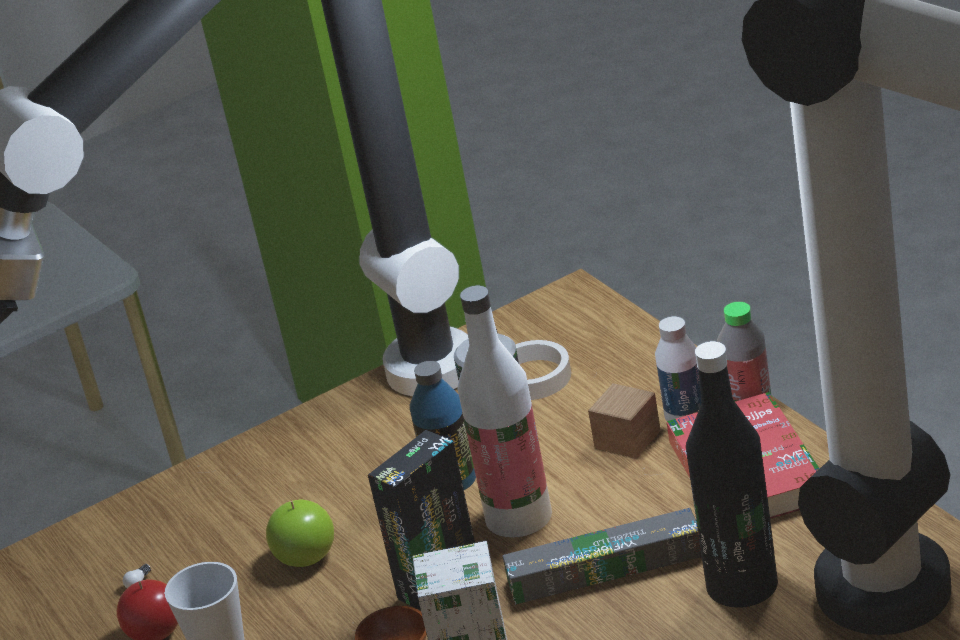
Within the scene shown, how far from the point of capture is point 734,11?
5.393 meters

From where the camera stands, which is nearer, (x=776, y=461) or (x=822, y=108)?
(x=822, y=108)

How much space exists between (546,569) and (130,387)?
216.7 cm

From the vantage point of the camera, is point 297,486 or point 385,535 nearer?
point 385,535

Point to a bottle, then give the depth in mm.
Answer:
(500, 427), 2468 mm

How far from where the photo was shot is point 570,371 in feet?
9.164

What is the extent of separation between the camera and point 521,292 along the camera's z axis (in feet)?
14.812

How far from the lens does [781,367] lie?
4154mm

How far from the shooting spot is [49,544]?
105.68 inches

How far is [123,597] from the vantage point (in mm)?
2481

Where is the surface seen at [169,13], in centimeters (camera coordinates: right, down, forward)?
(-32.5, -32.1, 239.7)

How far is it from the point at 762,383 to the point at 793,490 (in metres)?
0.191

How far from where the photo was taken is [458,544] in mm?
2479

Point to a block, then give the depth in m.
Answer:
[624,420], 2.608 m

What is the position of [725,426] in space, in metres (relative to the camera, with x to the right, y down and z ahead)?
(0.245, 0.106, 2.281)

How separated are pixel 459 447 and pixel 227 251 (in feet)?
7.586

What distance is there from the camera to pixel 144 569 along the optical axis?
2.589 metres

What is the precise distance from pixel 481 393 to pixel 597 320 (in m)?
0.469

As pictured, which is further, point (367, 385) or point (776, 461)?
point (367, 385)
